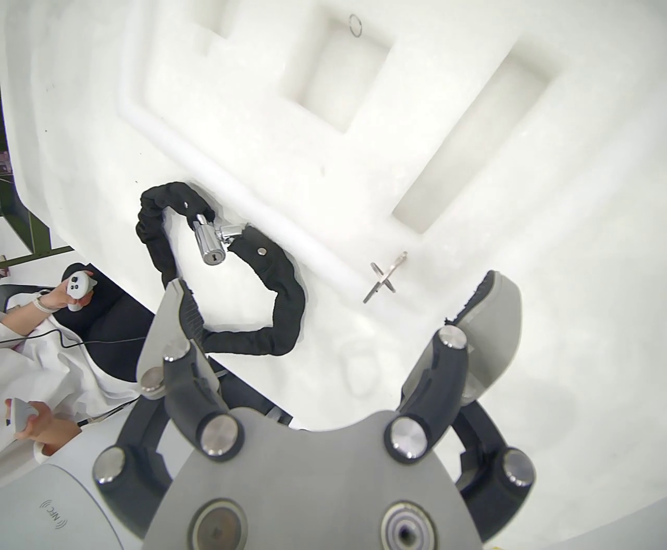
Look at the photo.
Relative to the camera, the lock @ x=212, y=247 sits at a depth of 210 millimeters.
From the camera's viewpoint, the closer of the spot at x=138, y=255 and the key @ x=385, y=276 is the key @ x=385, y=276.
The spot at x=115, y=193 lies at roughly 311 millimeters from the camera.
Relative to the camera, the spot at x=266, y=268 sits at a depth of 218 millimeters.
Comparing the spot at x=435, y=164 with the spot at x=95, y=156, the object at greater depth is the spot at x=95, y=156.
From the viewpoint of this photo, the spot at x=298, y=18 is 131 millimeters away.
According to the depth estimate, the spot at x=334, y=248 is 165 millimeters from the camera.
